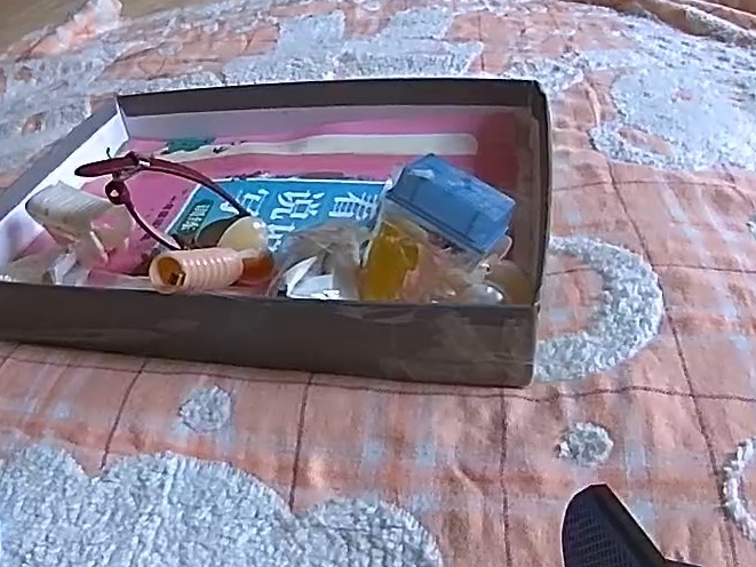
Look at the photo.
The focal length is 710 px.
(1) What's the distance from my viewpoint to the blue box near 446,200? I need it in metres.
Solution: 0.255 metres from the camera.
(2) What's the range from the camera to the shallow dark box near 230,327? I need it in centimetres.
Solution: About 28.5 centimetres.
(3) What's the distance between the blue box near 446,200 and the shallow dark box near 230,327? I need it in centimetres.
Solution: Around 10.0 centimetres, point to point.
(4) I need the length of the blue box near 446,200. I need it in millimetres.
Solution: It measures roughly 47 millimetres.
